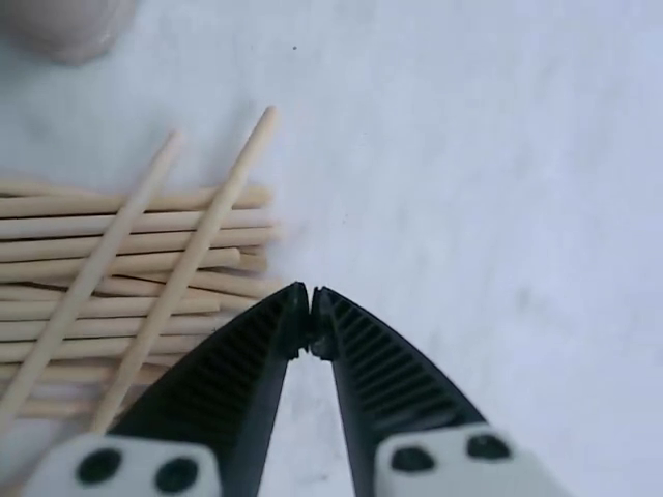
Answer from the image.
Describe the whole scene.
A pile of thin pale sticks lies on the left of a whitish surface, most of them side by side with two laid diagonally on top. A dark two-fingered gripper with pale parts at its base reaches in from the bottom. A blurry, rounded pale object is partly visible in the top left corner, and the right side of the surface is mostly empty.
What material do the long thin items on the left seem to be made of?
Light-coloured wood
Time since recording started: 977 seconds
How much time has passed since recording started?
977 seconds
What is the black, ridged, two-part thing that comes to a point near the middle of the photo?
The fingers of a gripper
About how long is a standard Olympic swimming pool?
A standard Olympic swimming pool is 50 metres long.
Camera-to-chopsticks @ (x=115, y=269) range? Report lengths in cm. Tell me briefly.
Close to 15.3 centimetres.
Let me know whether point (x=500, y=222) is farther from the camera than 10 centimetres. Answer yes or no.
Yes.
